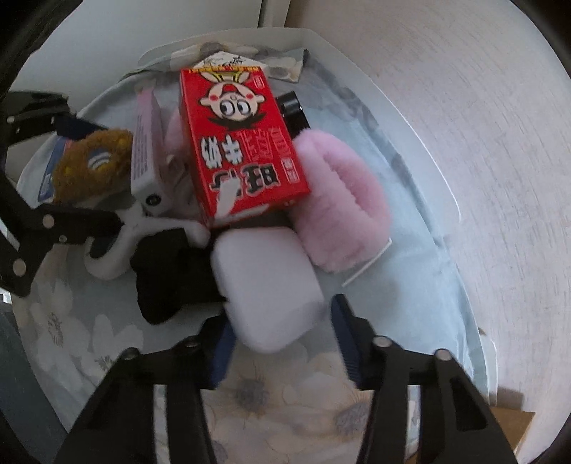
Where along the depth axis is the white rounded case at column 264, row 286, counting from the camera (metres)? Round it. Estimated at 0.11 meters.
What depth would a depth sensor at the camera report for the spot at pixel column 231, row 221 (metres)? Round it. The spot at pixel column 231, row 221 sits about 0.10 meters away.
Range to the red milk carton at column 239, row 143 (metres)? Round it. It's roughly 0.10 meters from the lens.
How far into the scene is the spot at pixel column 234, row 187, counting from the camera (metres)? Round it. Roughly 0.10 meters.
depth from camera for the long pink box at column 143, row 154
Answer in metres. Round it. The long pink box at column 143, row 154 sits about 0.10 meters away.
